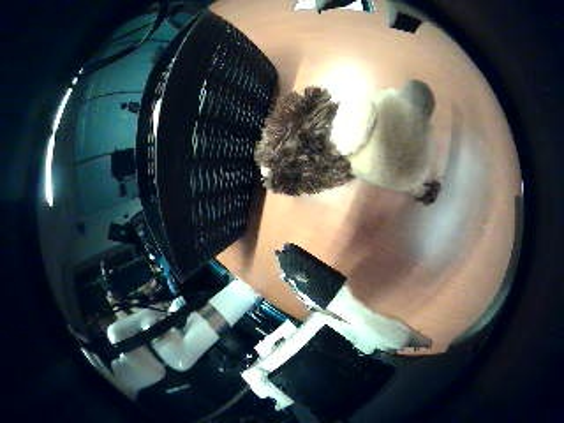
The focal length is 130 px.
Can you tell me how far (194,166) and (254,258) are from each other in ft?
0.691

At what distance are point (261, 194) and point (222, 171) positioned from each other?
7.7 centimetres

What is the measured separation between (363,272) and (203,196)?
0.227 metres

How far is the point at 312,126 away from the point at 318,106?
0.51 inches

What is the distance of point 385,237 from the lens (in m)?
0.131

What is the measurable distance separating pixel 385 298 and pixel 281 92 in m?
0.343

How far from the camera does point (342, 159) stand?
81 millimetres

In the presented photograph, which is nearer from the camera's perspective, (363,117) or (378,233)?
(363,117)

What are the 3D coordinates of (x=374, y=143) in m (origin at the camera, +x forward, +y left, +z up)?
(0.064, -0.057, 0.038)

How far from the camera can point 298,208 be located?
0.182 m

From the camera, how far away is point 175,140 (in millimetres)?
80

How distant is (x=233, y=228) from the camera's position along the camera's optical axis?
0.207 meters

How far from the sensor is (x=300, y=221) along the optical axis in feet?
0.607

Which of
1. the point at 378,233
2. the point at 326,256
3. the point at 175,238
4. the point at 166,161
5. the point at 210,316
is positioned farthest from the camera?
the point at 210,316

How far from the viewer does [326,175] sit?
89 mm

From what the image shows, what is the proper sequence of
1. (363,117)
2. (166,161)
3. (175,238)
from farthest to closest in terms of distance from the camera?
(175,238)
(166,161)
(363,117)

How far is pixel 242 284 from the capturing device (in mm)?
342

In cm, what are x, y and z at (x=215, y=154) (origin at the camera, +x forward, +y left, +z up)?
(12.4, 6.6, 5.5)

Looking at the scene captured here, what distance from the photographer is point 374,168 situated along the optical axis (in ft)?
0.239

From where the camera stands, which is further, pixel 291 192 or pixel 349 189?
pixel 349 189

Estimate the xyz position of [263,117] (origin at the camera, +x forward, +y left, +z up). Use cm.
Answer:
(16.3, 2.3, 12.6)

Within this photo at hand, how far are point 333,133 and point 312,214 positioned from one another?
119 millimetres

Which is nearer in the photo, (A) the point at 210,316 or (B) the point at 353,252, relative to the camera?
(B) the point at 353,252
